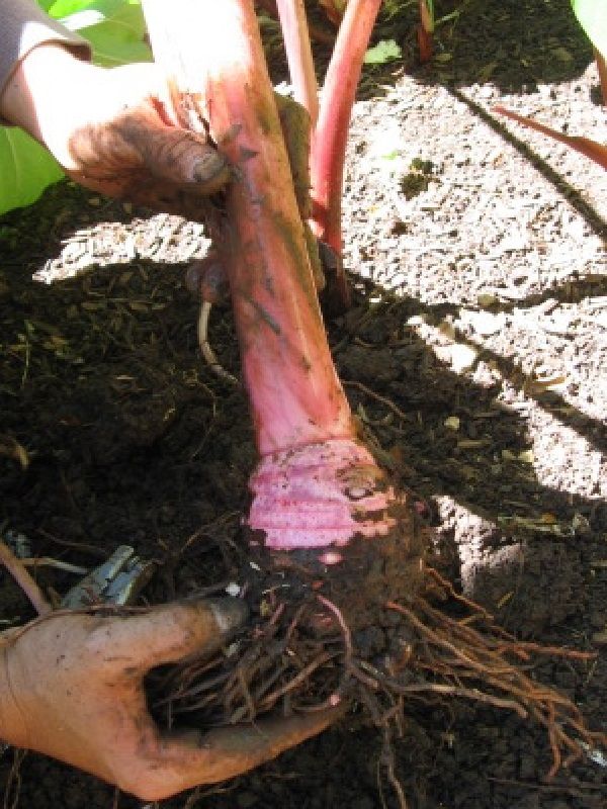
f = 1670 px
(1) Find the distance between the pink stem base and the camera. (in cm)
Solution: 82.3
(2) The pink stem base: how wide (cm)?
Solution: 7.0
